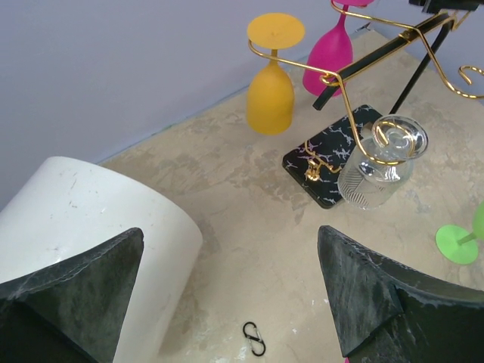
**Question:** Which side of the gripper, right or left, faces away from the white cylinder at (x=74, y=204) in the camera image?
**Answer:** right

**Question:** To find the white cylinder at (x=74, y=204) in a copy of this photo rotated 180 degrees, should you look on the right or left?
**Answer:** right

